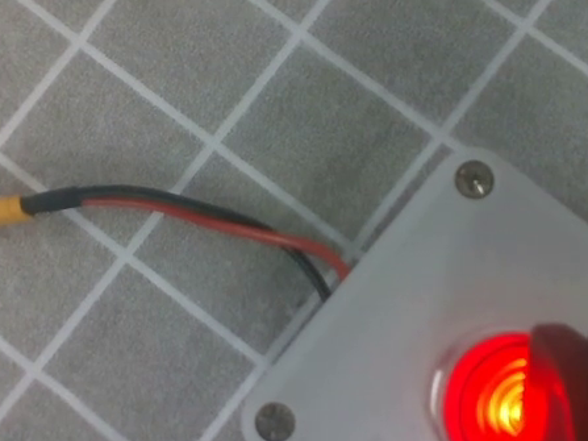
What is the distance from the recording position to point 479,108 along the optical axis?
8.83 inches

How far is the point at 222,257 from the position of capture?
0.218 m

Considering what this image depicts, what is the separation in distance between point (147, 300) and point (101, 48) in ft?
0.243

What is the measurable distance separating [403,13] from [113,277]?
11.0 centimetres

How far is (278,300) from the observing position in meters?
0.216

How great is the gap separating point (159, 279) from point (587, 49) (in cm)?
13.4

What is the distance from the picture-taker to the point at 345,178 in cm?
22.2

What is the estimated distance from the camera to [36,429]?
0.703 ft

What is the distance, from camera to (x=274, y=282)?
217 mm

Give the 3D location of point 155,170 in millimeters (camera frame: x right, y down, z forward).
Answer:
(-39, -14, 223)

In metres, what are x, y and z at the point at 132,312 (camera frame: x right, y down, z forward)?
(-0.045, 0.026, 0.218)

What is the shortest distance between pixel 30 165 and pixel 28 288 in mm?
35

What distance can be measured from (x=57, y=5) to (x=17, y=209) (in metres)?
0.062

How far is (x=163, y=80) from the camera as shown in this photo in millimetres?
227

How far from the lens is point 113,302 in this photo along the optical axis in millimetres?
219

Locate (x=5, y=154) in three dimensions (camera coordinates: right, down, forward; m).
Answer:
(-0.082, -0.019, 0.227)

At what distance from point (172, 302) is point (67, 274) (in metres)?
0.031

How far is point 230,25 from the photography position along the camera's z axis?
22.9cm
